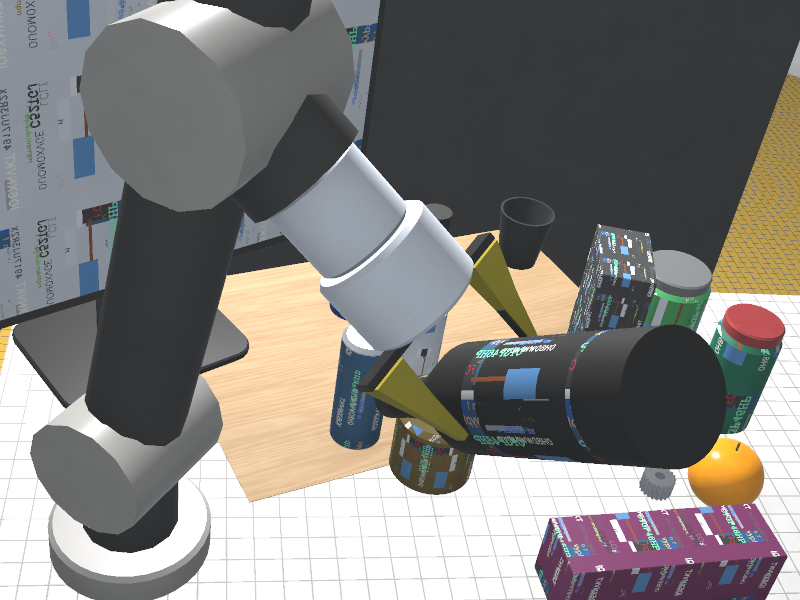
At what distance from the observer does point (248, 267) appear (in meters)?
1.713

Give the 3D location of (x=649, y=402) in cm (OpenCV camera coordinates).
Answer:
(12.9, 5.3, 55.5)

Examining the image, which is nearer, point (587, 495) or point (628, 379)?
point (628, 379)

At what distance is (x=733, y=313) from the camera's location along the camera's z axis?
1.162m

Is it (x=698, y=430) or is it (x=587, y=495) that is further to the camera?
(x=587, y=495)

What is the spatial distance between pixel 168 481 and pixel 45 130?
34.8 cm

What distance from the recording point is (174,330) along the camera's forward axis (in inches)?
30.18

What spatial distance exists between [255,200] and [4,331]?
168.8 cm

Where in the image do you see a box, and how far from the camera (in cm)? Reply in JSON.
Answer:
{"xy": [661, 555], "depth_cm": 96.0}

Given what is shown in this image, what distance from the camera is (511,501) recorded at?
1084 millimetres

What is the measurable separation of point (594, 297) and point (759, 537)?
0.298 meters

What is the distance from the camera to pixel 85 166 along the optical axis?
1.031 meters

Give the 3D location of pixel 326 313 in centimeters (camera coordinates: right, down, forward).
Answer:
(-8.9, 1.6, 129.4)

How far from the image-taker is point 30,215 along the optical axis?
40.18 inches

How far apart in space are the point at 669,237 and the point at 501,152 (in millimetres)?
347

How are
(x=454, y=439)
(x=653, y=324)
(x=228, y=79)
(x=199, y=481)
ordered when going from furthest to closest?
(x=653, y=324) → (x=199, y=481) → (x=454, y=439) → (x=228, y=79)

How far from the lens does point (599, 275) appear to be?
1136 mm

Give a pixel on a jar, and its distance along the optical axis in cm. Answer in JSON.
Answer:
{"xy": [746, 358], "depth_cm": 114.4}

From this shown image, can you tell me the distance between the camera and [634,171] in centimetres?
170.0
